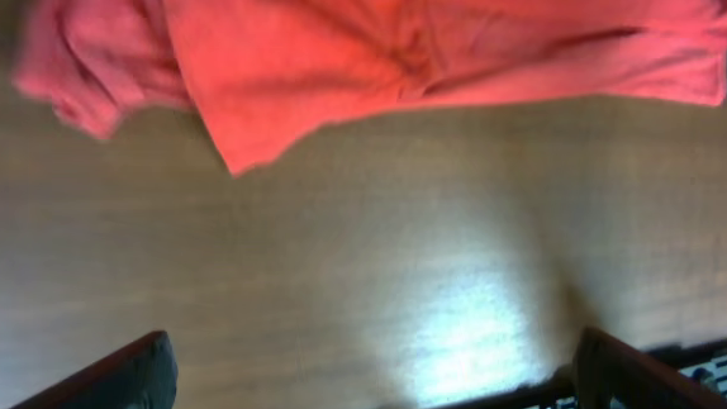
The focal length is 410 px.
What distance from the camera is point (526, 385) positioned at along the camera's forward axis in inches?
16.39

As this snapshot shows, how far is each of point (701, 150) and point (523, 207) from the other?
0.849 ft

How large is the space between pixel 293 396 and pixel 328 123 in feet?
0.738

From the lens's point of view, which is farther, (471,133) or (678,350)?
(678,350)

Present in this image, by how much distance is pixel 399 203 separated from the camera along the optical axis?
35.1 centimetres

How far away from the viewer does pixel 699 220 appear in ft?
1.560

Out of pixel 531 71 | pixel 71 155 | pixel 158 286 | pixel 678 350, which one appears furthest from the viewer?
pixel 678 350

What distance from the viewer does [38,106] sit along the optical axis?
0.266m

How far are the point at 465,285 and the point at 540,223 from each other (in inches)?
3.92

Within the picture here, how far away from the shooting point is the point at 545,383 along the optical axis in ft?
1.393

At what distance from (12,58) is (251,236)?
0.602ft

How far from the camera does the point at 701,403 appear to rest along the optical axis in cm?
5.9

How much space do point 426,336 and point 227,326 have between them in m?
0.173

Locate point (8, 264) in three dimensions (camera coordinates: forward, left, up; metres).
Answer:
(0.270, 0.229, -0.038)

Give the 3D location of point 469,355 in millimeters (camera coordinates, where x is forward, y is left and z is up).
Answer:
(390, -102, -145)

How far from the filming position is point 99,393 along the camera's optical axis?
7.1 centimetres

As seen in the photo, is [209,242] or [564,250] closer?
[209,242]

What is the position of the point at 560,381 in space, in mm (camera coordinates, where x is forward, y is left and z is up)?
(431, -212, -191)

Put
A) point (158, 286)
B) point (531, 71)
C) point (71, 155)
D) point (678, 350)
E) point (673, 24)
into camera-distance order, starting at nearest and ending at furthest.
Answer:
1. point (71, 155)
2. point (158, 286)
3. point (531, 71)
4. point (673, 24)
5. point (678, 350)

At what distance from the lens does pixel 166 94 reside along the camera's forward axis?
274mm

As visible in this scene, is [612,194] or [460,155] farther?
[612,194]

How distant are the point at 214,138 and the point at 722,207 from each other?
1.909 feet

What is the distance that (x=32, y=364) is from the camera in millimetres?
280
